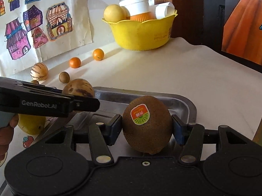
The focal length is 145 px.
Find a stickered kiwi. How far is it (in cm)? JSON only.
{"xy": [147, 126], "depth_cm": 11.5}
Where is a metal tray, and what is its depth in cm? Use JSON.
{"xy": [181, 104], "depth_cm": 19.8}
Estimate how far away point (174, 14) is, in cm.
34.4
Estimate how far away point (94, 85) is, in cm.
28.6
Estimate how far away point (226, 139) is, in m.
0.068
